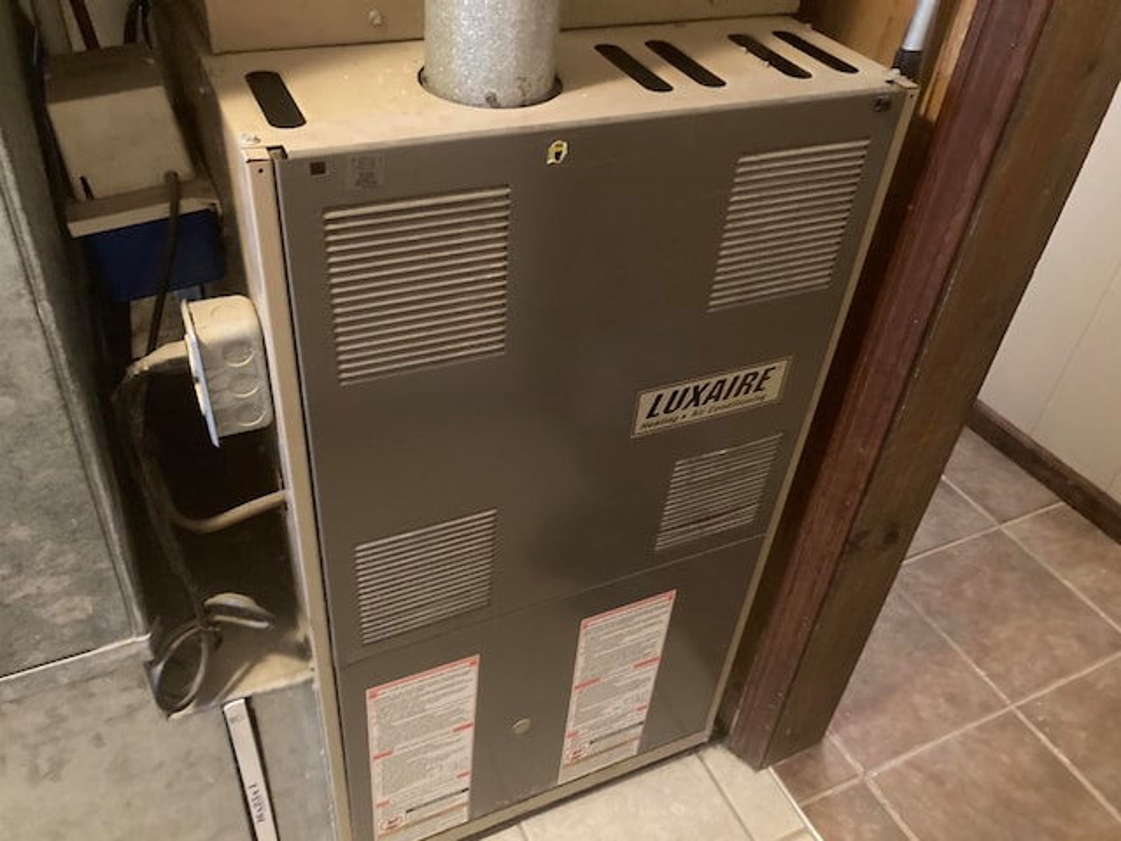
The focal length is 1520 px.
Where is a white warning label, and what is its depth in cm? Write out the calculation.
Location: (613, 684)
Edge pixels: (575, 778), (645, 600)
Size in the image = √((645 - 575)² + (778 - 600)²) = 191 px
Actual size ≈ 23.2 cm
Distance from the camera = focal length · actual size / size in the image = 1520 · 23.2 / 191 = 184.6 cm
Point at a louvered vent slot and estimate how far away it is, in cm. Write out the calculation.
Location: (417, 281)
Edge pixels: (335, 351), (508, 205)
Size in the image = √((508 - 335)² + (351 - 205)²) = 226 px
Actual size ≈ 19.5 cm
Distance from the camera = focal length · actual size / size in the image = 1520 · 19.5 / 226 = 131.2 cm
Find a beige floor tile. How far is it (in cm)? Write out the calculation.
Location: (908, 689)
Edge pixels: (852, 756), (946, 642)
Size in the image = √((946 - 852)² + (756 - 642)²) = 148 px
Actual size ≈ 21.6 cm
Distance from the camera = focal length · actual size / size in the image = 1520 · 21.6 / 148 = 221.8 cm
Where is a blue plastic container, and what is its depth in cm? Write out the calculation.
Location: (146, 251)
Edge pixels: (93, 267), (221, 244)
Size in the image = √((221 - 93)² + (267 - 244)²) = 130 px
Actual size ≈ 12.5 cm
Distance from the camera = focal length · actual size / size in the image = 1520 · 12.5 / 130 = 146.2 cm
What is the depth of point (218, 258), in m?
1.50
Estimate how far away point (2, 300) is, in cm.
124.4
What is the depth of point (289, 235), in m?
1.24
